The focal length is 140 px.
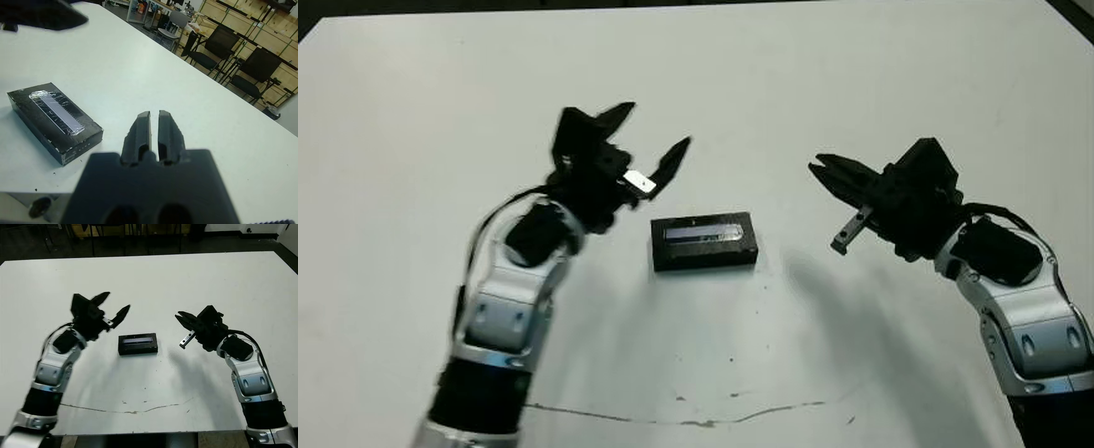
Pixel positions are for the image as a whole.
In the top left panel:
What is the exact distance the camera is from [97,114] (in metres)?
0.227

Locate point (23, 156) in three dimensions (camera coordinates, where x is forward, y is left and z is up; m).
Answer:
(0.148, 0.141, -0.040)

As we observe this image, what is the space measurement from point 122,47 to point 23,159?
423 mm

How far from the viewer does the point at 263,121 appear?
461mm

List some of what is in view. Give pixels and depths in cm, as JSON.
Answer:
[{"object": "lidded box", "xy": [56, 122], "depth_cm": 16.7}]

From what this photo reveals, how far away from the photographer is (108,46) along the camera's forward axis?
16.80 inches

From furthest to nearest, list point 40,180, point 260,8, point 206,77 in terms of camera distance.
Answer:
1. point 260,8
2. point 206,77
3. point 40,180

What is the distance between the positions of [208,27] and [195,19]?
36.8 cm

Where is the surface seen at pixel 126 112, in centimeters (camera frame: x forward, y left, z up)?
(25.6, 5.1, 1.4)

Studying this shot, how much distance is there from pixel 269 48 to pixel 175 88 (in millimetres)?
2667

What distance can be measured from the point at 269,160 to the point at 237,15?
9.751ft

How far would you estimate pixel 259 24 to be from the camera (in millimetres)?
2141

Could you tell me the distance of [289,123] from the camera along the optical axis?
2.132 m

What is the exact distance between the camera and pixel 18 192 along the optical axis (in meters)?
0.125

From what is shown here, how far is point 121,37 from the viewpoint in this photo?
52.6cm

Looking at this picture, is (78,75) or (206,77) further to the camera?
(206,77)

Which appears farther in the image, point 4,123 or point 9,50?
point 9,50

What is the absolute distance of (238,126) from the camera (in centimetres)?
37.0
